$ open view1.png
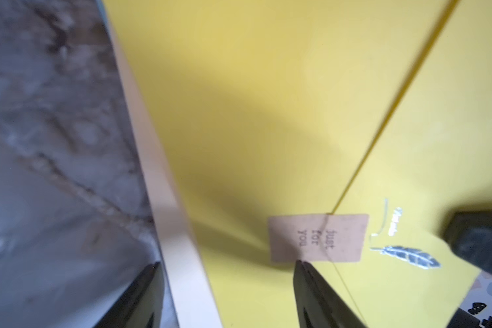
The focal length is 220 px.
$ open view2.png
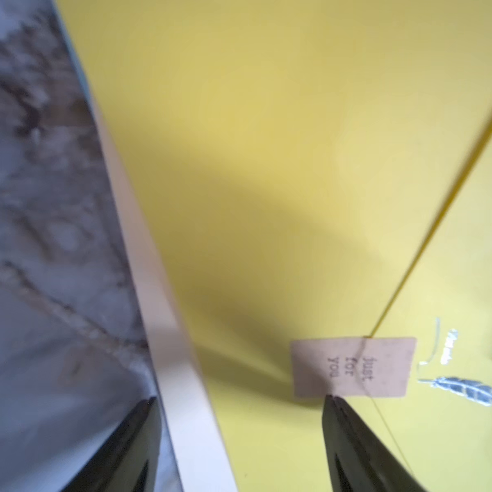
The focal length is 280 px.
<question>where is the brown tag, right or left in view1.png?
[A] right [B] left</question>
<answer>[A]</answer>
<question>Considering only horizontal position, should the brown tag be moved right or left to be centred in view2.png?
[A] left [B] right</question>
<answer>[A]</answer>
